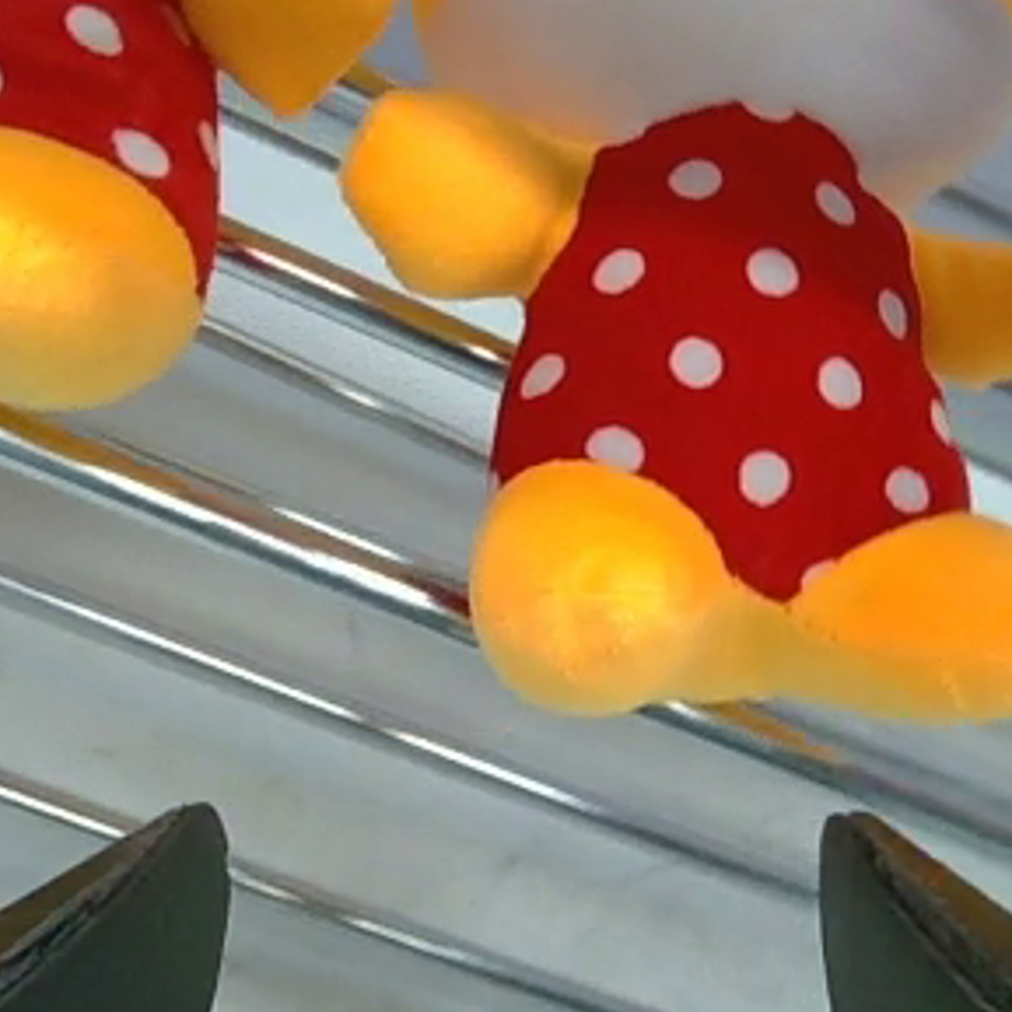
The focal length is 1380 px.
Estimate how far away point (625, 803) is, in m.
0.45
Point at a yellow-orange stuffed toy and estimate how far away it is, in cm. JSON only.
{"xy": [726, 40], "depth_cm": 21.8}
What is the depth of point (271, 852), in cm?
40.2
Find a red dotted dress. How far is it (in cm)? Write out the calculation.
Location: (726, 330)
Endpoints: (558, 259), (951, 428)
Apparent span = √((951 − 558)² + (428 − 259)²) = 428 px
Actual span ≈ 6.8 cm
Depth = focal length × actual span / apparent span = 1380 × 6.8 / 428 = 21.9 cm
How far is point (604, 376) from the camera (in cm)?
19.8
